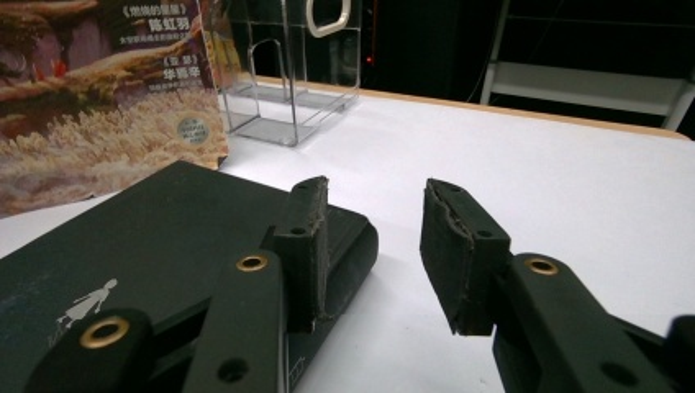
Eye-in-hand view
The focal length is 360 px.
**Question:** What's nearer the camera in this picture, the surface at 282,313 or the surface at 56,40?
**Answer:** the surface at 282,313

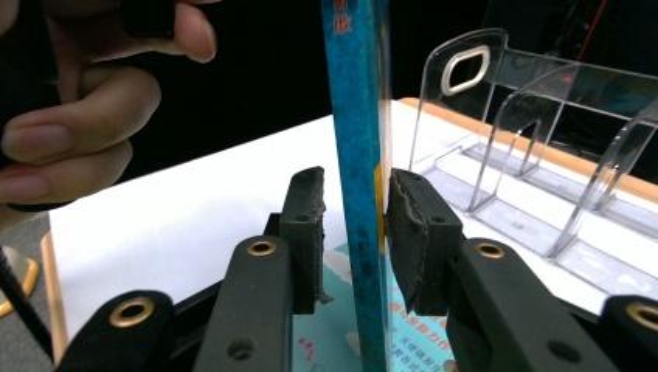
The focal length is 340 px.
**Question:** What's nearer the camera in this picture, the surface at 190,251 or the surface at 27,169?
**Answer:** the surface at 27,169

